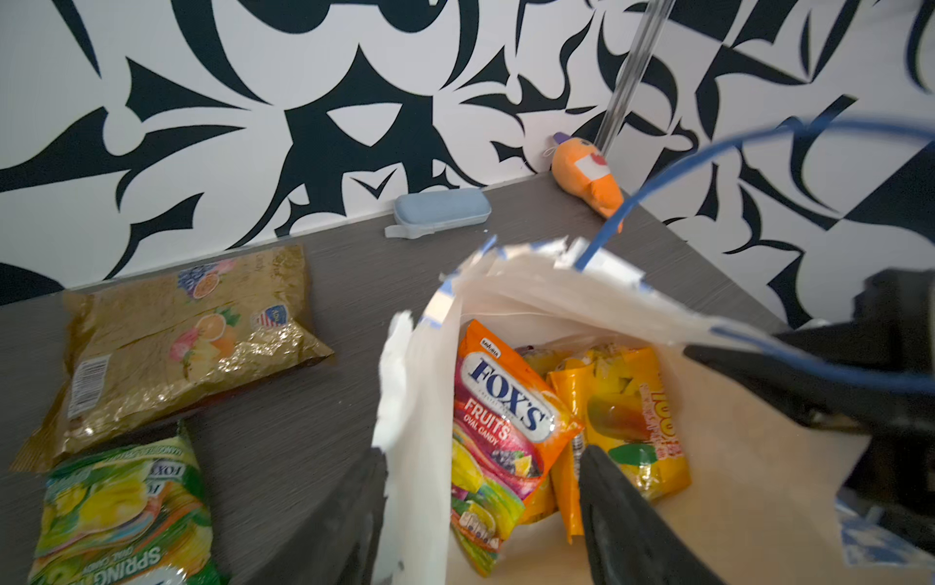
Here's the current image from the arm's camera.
Question: Camera's view: is leftward or rightward the way to push the gold packet @ (173, 338) so it ends up touching the orange-yellow packet @ (608, 384)?
Answer: Rightward

Question: If the arm must approach the crinkly green-yellow snack packet @ (124, 510) from the side without crossing over the orange-yellow packet @ (608, 384) in the image, should it come from the right or left?
Answer: Left

Question: Cropping slivers off the image's upper edge, which object is lost sooner, the crinkly green-yellow snack packet @ (124, 510) or the gold packet @ (173, 338)?
Answer: The gold packet

Question: Nudging the crinkly green-yellow snack packet @ (124, 510) so it sits further from the image's vertical centre line means moving it which way, left or right?
Answer: Left

Question: To blur out the gold packet @ (173, 338) for privacy, which half of the image can stay sharp, right or left?
Answer: Right

